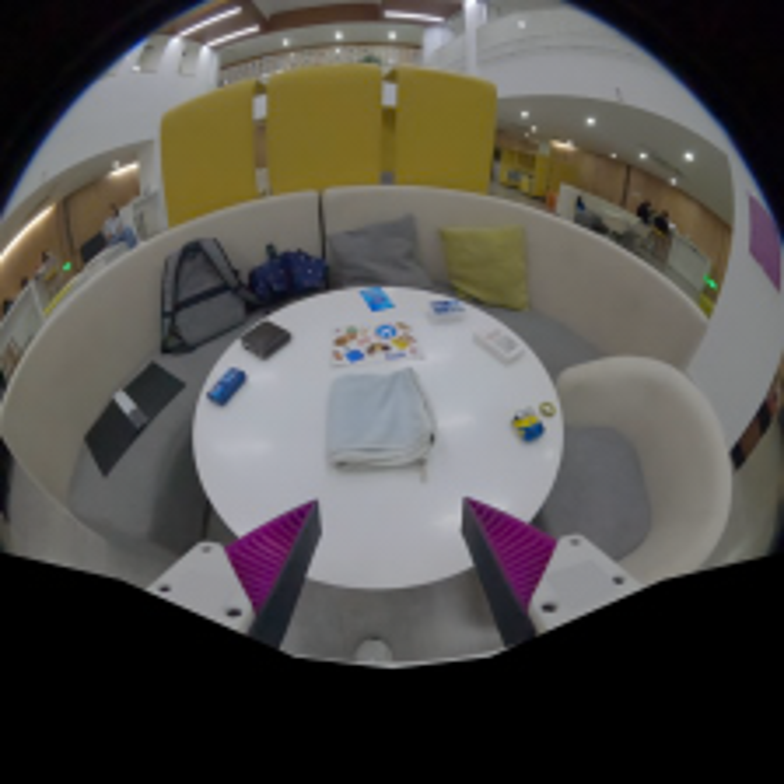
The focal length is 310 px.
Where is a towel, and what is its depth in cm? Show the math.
Location: (379, 421)
Edge pixels: (330, 416), (432, 416)
Span in pixels = 432 − 330 = 102 px
Physical span ≈ 18.8 cm
Distance = focal length × physical span / span in pixels = 310 × 18.8 / 102 = 57.1 cm
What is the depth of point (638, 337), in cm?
101.4
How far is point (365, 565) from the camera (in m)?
0.404
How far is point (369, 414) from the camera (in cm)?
56.9
